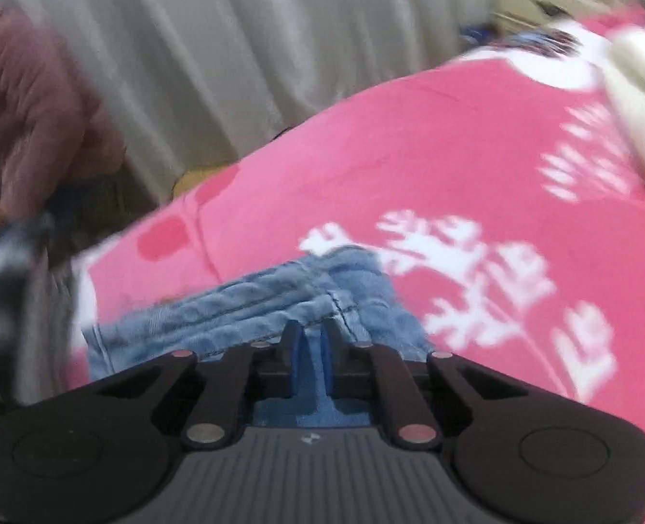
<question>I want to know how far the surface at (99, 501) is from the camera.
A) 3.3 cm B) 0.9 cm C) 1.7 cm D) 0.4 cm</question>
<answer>A)</answer>
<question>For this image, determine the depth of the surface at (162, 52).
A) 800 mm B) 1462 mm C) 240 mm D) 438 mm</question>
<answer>A)</answer>
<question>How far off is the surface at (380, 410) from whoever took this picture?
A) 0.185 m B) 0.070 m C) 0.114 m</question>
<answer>B)</answer>
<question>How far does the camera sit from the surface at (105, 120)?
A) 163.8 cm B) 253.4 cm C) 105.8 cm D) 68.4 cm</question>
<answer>D)</answer>
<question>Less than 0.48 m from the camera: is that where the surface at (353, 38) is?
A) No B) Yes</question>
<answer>A)</answer>
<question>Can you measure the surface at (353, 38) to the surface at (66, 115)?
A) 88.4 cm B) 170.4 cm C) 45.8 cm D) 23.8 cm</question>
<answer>A)</answer>
